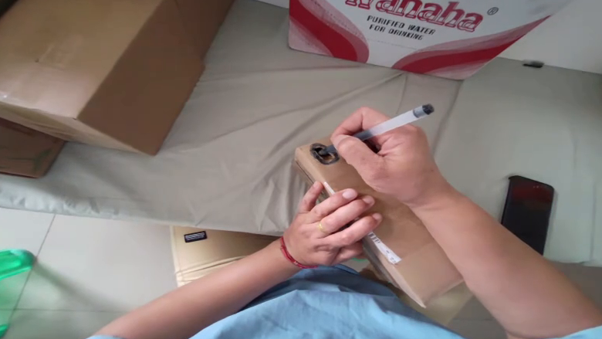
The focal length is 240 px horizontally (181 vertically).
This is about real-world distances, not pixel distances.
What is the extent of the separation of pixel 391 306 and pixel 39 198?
1.618ft

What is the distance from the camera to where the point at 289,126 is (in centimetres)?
39.0

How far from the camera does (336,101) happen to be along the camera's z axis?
0.41 metres

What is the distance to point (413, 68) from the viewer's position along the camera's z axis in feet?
1.42

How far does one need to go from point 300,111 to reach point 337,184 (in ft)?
0.69

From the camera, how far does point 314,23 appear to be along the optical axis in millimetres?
373

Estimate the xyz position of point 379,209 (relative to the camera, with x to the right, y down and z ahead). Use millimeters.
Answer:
(83, 56, 248)

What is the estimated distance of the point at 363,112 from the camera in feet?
0.66

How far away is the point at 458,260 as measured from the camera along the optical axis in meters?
0.21

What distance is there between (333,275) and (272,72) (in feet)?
1.49

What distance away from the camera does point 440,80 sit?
44.2 cm

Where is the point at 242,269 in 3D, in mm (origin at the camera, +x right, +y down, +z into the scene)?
(-71, 162, 299)

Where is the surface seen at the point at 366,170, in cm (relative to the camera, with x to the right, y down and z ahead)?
(5.3, 0.2, 19.3)

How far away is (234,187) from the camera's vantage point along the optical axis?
0.36 meters

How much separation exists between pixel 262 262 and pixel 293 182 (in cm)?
14.6

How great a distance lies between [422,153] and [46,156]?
44.7 centimetres

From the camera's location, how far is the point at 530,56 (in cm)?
47.0
